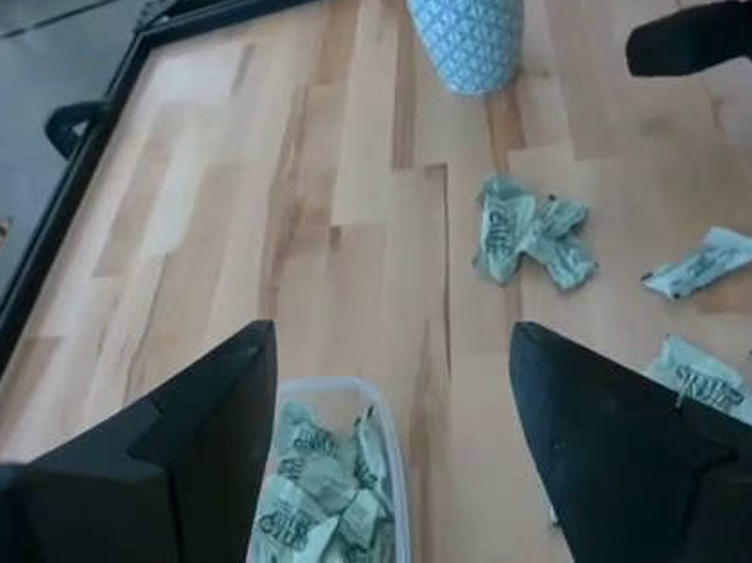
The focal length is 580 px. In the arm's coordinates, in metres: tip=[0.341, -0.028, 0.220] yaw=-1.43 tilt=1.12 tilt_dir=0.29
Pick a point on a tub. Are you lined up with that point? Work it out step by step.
Tub: pixel (323, 477)
Where the gripper would land if it went straight down: below the picture
Offset right in the picture ≈ -0.074 m
Offset up in the picture ≈ 0.046 m
Picture right, in the arm's axes = (cos(yaw), sin(yaw)) = (cos(-1.43), sin(-1.43)) = (0.140, -0.990)
Picture up, in the arm's axes = (-sin(yaw), cos(yaw)) = (0.990, 0.140)
Move = offset right * picture right + offset up * picture up = -0.074 * (0.140, -0.990) + 0.046 * (0.990, 0.140) = (0.035, 0.080) m
New position = tip + move = (0.341, -0.028) + (0.035, 0.080) = (0.376, 0.052) m
Length of the move = sqrt(0.035^2 + 0.080^2) = 0.087 m
Lined up (within 0.02 m)? 0.087 >= 0.02, so no
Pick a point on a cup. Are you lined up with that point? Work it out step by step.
Cup: pixel (463, 11)
Where the gripper would land if it went straight down: below the picture
Offset right in the picture ≈ 0.042 m
Offset up in the picture ≈ 0.328 m
Picture right, in the arm's axes = (cos(yaw), sin(yaw)) = (cos(-1.43), sin(-1.43)) = (0.140, -0.990)
Picture up, in the arm's axes = (-sin(yaw), cos(yaw)) = (0.990, 0.140)
Move = offset right * picture right + offset up * picture up = 0.042 * (0.140, -0.990) + 0.328 * (0.990, 0.140) = (0.331, 0.004) m
New position = tip + move = (0.341, -0.028) + (0.331, 0.004) = (0.672, -0.024) m
Length of the move = sqrt(0.331^2 + 0.004^2) = 0.331 m
Lined up (within 0.02 m)? 0.331 >= 0.02, so no
